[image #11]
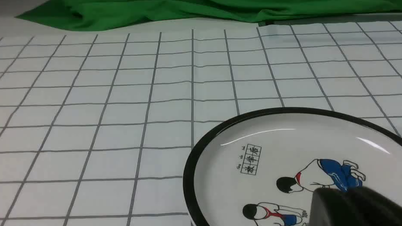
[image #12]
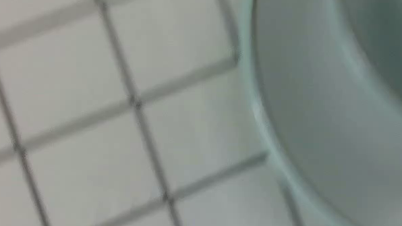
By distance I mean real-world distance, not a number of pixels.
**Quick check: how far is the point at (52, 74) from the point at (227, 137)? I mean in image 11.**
264 millimetres

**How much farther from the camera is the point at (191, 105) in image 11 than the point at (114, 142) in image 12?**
166 millimetres

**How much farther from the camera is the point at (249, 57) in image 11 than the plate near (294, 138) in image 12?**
256 millimetres

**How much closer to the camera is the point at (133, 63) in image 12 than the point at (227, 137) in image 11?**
93 millimetres

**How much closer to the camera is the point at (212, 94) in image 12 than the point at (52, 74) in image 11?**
235 millimetres

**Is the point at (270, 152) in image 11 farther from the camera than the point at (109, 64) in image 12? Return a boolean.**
True

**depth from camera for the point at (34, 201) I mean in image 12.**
248 millimetres

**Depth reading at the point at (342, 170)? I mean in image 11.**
322 millimetres

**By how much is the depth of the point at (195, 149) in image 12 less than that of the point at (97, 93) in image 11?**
193 millimetres

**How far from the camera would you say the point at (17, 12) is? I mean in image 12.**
253 millimetres

